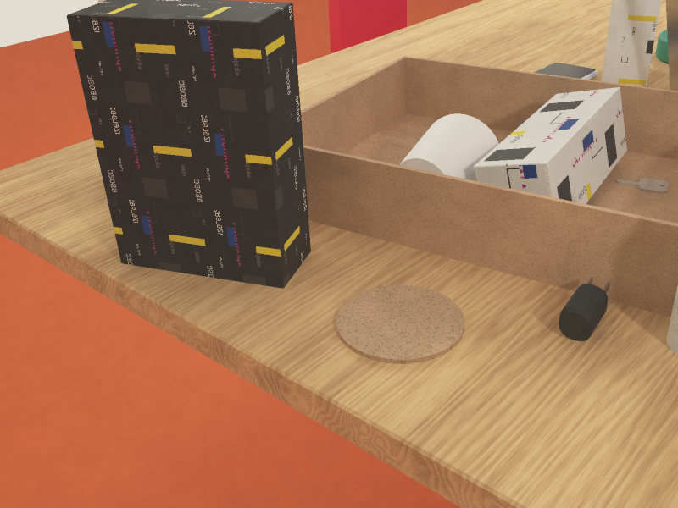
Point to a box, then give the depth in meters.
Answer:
(561,147), 0.634 meters

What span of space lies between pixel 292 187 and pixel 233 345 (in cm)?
13.8

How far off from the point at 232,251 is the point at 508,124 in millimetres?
422

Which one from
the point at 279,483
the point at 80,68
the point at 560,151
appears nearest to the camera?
the point at 80,68

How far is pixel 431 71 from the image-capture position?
91.2 centimetres

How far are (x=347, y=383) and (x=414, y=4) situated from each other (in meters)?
4.987

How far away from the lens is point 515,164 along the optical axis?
24.61 inches

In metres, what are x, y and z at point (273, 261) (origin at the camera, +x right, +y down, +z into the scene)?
(-0.053, 0.006, 0.609)

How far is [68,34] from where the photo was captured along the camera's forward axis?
4.840 metres

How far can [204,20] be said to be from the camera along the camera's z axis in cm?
52.4

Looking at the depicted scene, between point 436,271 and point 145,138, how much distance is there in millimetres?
260

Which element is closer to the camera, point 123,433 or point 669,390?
point 669,390

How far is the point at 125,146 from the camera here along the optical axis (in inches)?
23.65

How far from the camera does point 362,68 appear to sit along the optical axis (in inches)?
45.22

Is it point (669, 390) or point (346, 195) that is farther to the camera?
point (346, 195)

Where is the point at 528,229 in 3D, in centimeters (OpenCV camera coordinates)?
(15.0, -1.9, 59.6)

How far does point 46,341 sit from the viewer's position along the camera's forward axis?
6.379 ft

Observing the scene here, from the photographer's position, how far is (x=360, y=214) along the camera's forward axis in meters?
0.685
